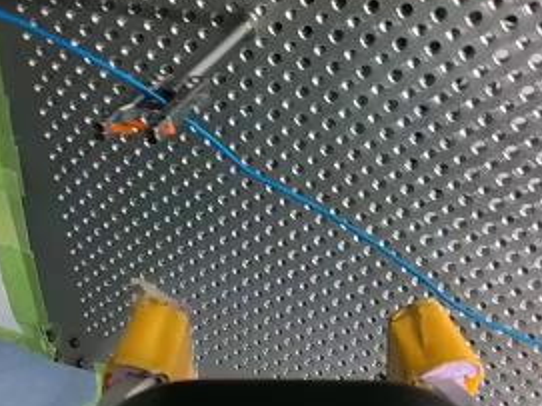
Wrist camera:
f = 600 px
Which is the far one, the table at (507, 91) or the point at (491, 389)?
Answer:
My answer is the point at (491, 389).
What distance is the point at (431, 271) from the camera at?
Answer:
It's 45.6 centimetres away.
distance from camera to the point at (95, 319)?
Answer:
Looks like 61.0 centimetres.
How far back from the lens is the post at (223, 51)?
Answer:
Approximately 35.0 centimetres.
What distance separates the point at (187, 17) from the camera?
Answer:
41.0 centimetres.
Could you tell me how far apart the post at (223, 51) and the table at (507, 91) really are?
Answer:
They're about 17.4 centimetres apart.
